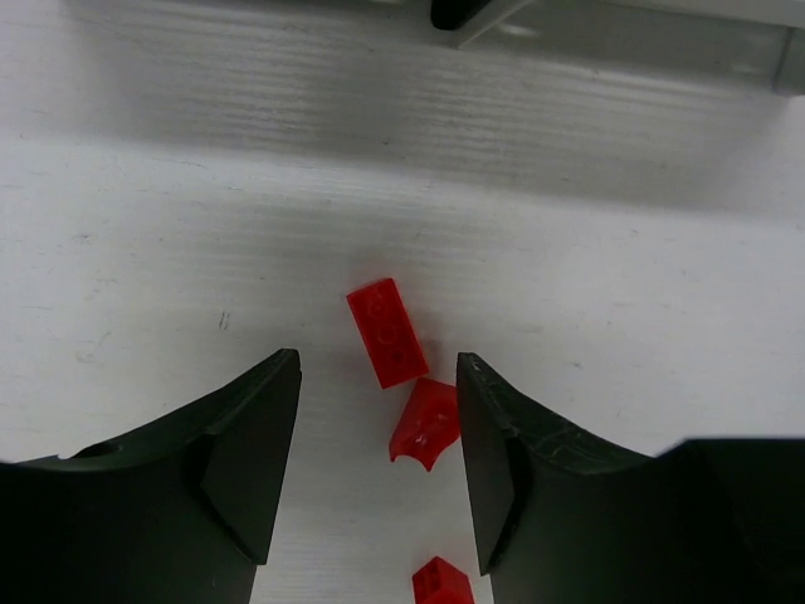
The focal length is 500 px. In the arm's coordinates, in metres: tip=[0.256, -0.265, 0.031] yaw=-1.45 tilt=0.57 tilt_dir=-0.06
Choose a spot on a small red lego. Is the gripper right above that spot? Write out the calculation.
Small red lego: pixel (429, 427)
Spot straight below the gripper: (372, 344)
Error right in the picture ≈ 0.019 m
Error up in the picture ≈ -0.031 m
Picture right, in the arm's axes = (cos(yaw), sin(yaw)) = (cos(-1.45), sin(-1.45)) = (0.121, -0.993)
Picture up, in the arm's axes = (-sin(yaw), cos(yaw)) = (0.993, 0.121)
Move = error right * picture right + error up * picture up = 0.019 * (0.121, -0.993) + (-0.031) * (0.993, 0.121) = (-0.028, -0.023) m
Target = tip + move = (0.256, -0.265) + (-0.028, -0.023) = (0.228, -0.288) m
Distance to move = sqrt((-0.028)^2 + (-0.023)^2) = 0.036 m
Lined up (within 0.02 m)? 0.036 >= 0.02, so no
